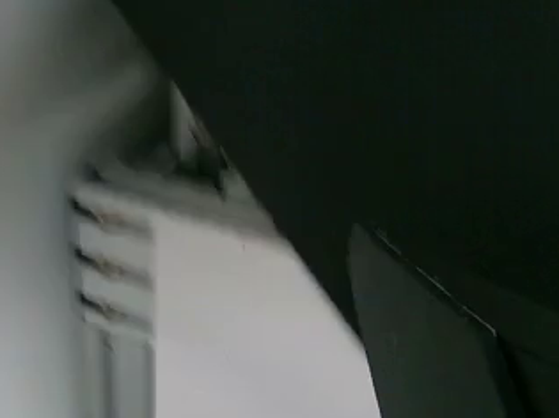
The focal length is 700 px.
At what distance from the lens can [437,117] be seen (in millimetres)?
254

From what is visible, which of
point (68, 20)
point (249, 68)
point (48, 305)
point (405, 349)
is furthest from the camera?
point (48, 305)

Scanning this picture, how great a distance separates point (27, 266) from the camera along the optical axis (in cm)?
33.0

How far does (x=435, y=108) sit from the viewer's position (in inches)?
9.93

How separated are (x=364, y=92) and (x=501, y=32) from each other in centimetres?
5.0

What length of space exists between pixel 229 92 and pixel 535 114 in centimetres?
11.1

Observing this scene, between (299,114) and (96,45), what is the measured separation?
0.114m

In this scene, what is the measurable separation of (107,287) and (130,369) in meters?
0.060

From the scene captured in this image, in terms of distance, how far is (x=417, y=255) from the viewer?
0.125 metres

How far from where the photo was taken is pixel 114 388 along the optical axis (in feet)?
1.367

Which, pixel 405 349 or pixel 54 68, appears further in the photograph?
pixel 54 68

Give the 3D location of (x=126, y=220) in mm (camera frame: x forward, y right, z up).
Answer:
(334, -75, -6)

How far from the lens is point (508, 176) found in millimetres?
256

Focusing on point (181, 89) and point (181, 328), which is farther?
point (181, 328)

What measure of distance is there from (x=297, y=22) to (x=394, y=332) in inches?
6.14

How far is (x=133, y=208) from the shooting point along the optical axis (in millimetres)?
328

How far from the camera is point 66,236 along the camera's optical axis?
35.1 cm

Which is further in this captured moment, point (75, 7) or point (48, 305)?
point (48, 305)

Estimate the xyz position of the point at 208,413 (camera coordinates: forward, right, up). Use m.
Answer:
(0.386, -0.040, -0.112)

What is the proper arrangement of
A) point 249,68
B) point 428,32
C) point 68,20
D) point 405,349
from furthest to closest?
point 68,20
point 249,68
point 428,32
point 405,349

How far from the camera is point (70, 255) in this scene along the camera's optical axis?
360 mm

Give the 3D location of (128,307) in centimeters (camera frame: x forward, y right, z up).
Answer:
(36.9, -8.1, -5.3)

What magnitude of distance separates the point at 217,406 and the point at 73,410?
102 mm
